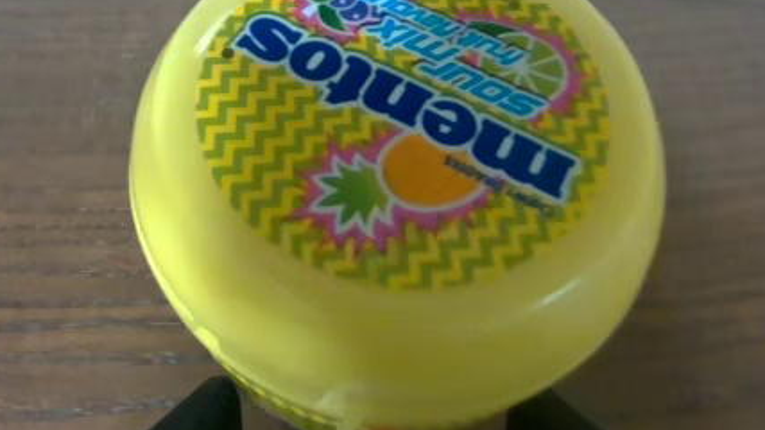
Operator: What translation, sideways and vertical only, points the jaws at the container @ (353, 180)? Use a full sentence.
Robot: To point right at the container, I need to shift 0.2cm left and 4.6cm up.
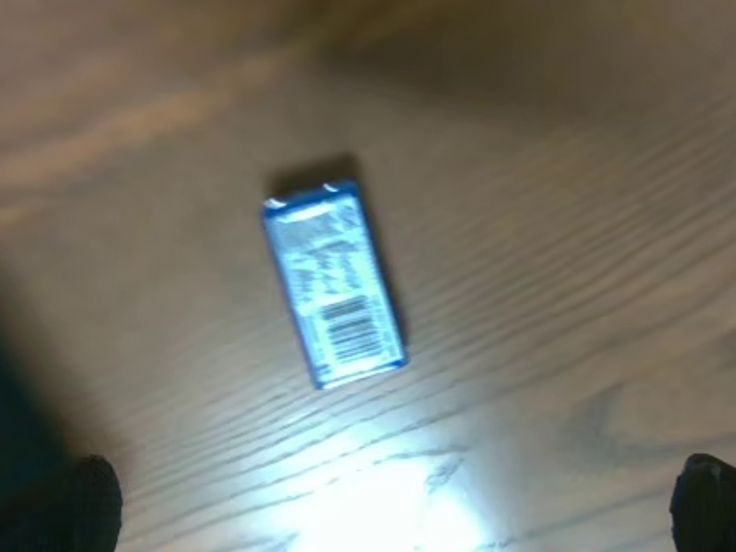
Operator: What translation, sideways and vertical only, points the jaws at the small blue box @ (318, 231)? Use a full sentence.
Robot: To point right at the small blue box, I need to shift 2.9cm left and 0.2cm up.
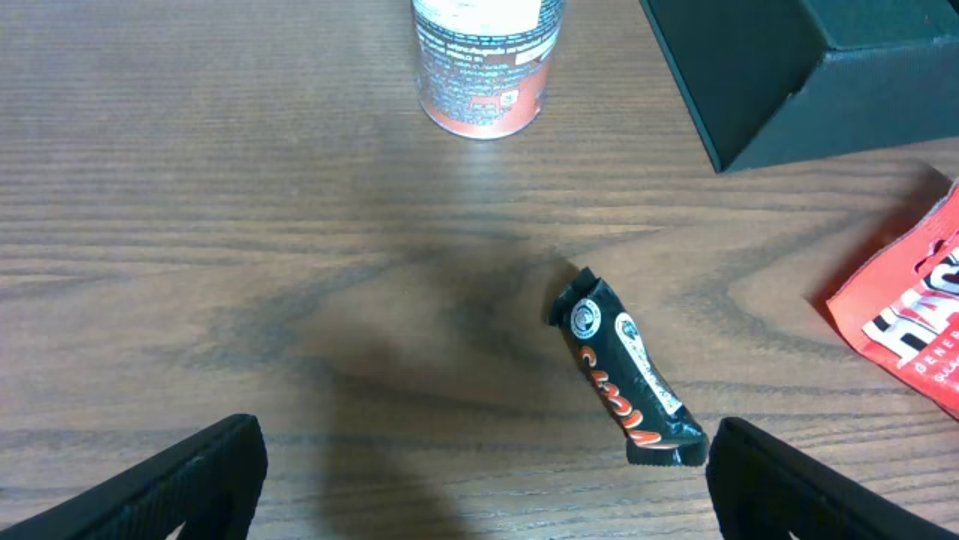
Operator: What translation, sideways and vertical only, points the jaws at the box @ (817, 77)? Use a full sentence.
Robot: To point right at the box, I need to shift 12.9cm right and 5.7cm up.
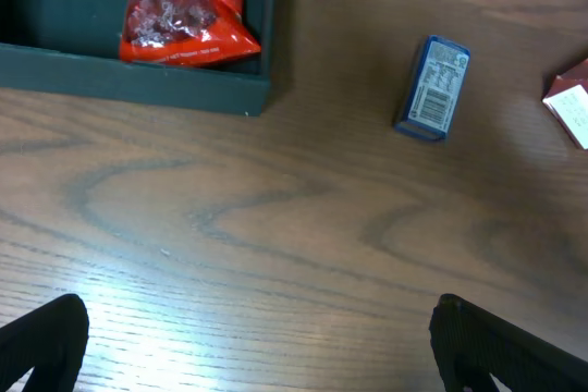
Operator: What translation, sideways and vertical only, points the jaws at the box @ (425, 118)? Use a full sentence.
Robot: To point right at the box @ (425, 118), I need to shift 13.0cm right and 1.1cm up.
